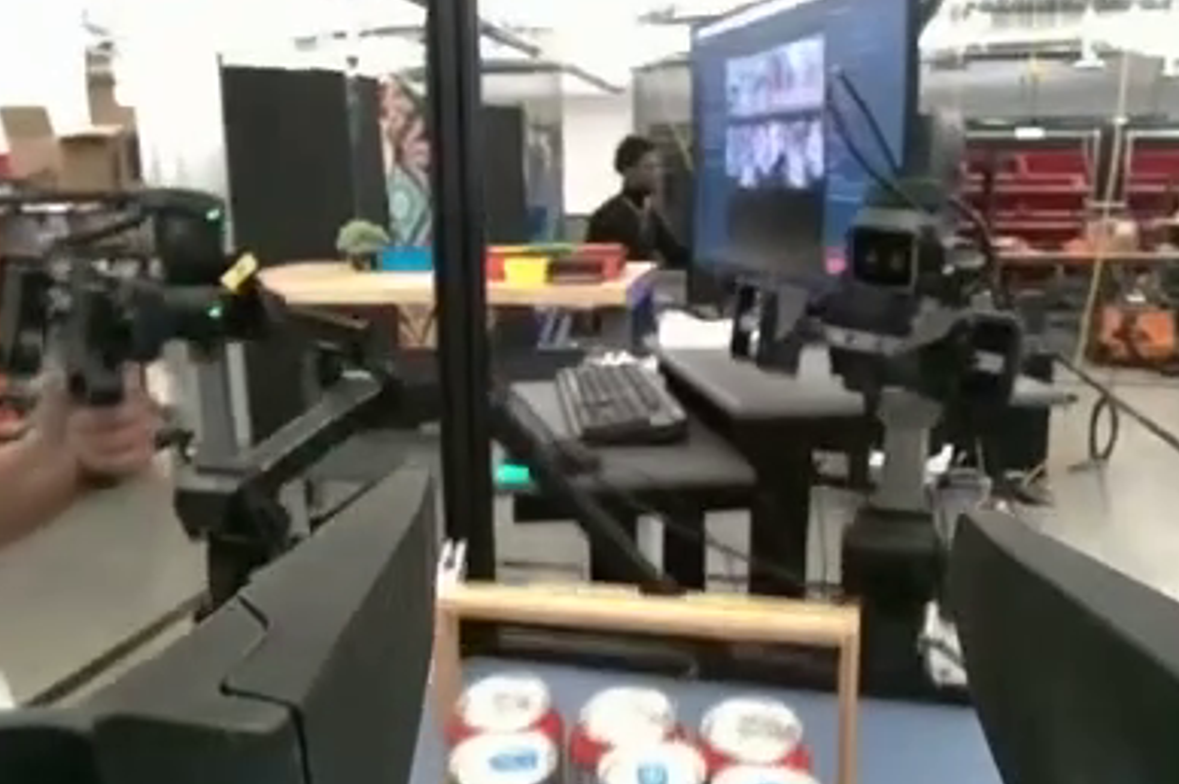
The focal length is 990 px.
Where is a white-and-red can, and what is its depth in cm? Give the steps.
Location: (752, 727)
Edges: (700, 736), (803, 732)
Span in the image = sqrt((803 - 700)**2 + (736 - 732)**2) = 103 px
Real span ~ 5.6 cm
Depth = focal length * real span / span in the image = 990 * 5.6 / 103 = 53.8 cm
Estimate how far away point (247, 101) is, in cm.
483.7
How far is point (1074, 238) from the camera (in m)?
5.507
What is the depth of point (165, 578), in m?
3.490
